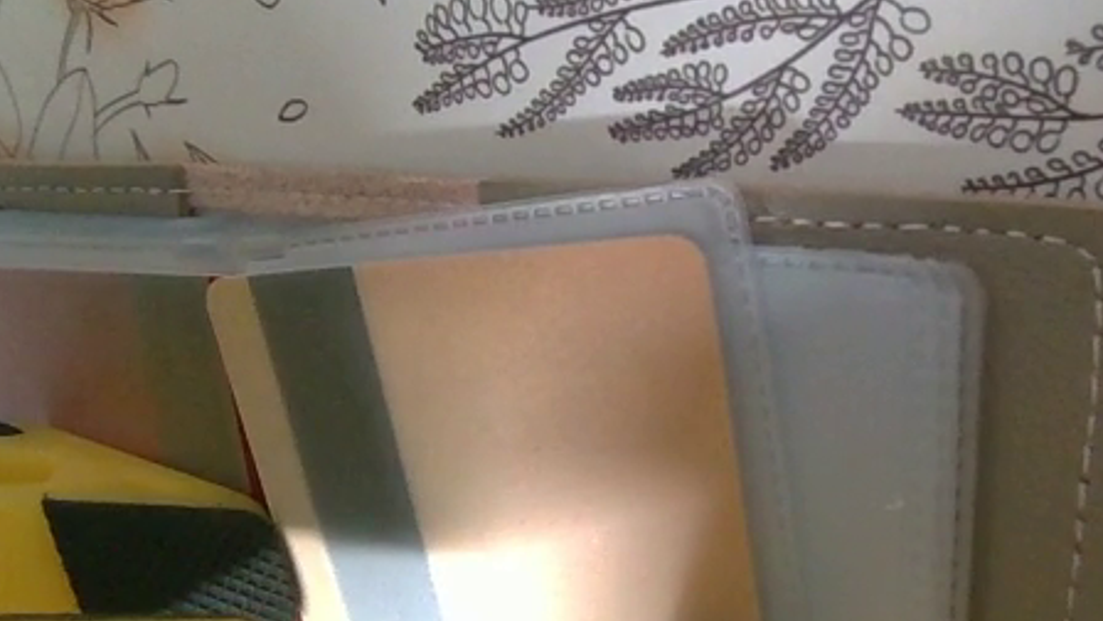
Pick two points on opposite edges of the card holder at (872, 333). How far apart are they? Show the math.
Real size ≈ 1.5 cm
Edge pixels: (789, 474), (971, 482)
Size in the image = √((971 − 789)² + (482 − 474)²) = 182 px
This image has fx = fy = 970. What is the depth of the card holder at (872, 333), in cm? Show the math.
Distance from the camera = focal length × real size / size in the image = 970 × 1.5 / 182 = 8.0 cm
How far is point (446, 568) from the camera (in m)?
0.101
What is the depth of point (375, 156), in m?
0.100
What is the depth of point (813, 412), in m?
0.083
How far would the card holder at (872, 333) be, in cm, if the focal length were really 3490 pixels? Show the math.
Distance from the camera = focal length × real size / size in the image = 3490 × 1.5 / 182 = 28.8 cm
